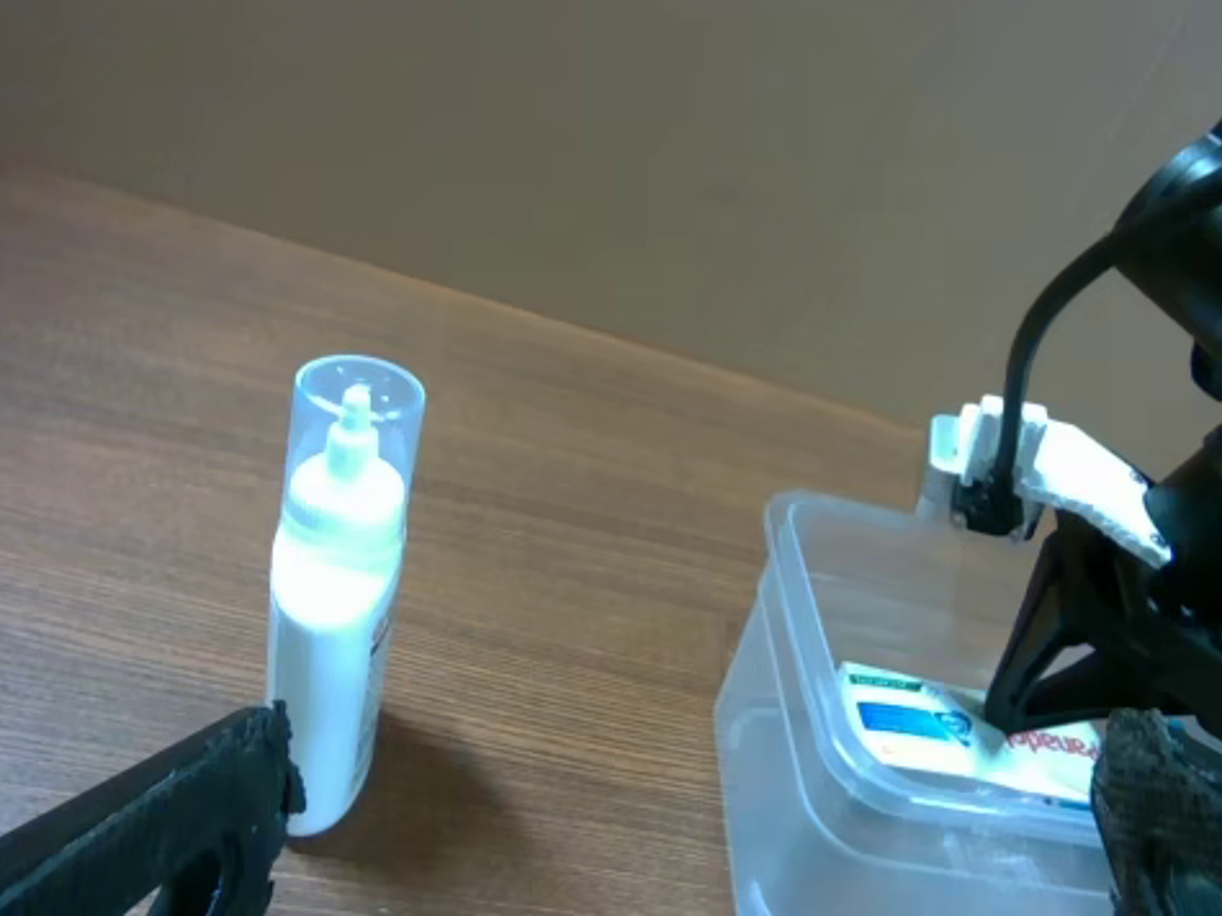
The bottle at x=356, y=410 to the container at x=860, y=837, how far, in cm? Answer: About 16.2 centimeters.
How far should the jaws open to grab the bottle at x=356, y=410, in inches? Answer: Best guess: 1.1 inches.
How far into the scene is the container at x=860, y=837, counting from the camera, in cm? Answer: Roughly 20.8 centimeters from the viewpoint.
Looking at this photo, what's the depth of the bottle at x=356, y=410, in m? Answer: Close to 0.198 meters.
